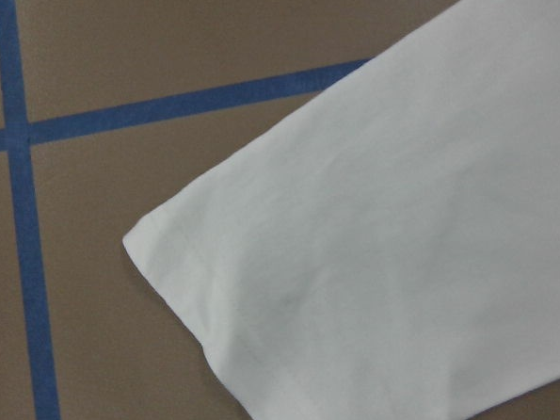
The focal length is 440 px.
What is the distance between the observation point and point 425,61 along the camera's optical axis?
0.179 metres

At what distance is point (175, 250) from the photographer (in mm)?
174

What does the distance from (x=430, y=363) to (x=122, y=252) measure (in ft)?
0.418

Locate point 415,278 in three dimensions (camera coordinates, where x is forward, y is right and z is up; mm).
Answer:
(168, 52, -26)

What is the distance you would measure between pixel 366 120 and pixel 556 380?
0.403 ft

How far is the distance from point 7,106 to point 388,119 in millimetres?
161

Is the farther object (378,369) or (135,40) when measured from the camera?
(135,40)

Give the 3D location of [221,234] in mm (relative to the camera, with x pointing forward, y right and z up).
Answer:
(174, -23, -10)

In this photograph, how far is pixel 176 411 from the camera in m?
0.169

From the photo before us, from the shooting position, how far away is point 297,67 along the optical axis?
18.3 centimetres

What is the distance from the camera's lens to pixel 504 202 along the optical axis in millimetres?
171

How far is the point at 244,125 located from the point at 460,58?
0.092 meters

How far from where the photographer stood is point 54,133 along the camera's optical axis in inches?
7.27

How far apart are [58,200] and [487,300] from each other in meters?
0.175

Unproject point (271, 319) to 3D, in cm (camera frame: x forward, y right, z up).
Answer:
(17.0, -0.3, -4.3)

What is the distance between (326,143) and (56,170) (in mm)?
113

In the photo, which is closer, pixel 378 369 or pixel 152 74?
pixel 378 369

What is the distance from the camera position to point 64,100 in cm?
18.6

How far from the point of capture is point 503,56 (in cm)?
17.8

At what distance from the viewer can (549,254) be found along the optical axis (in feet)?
0.549
